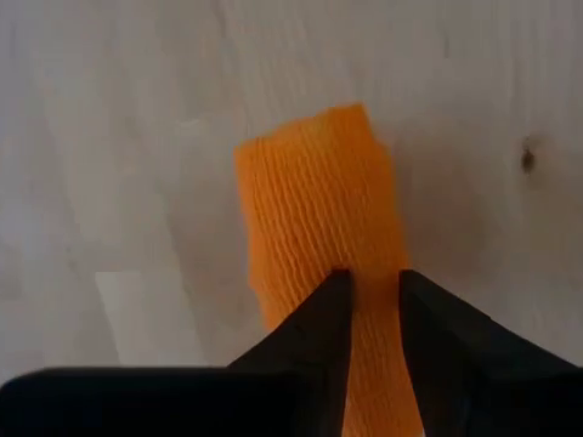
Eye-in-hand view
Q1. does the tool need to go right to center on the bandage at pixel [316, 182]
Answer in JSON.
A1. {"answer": false}

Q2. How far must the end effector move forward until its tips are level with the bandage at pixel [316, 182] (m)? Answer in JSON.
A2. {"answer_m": 0.006}

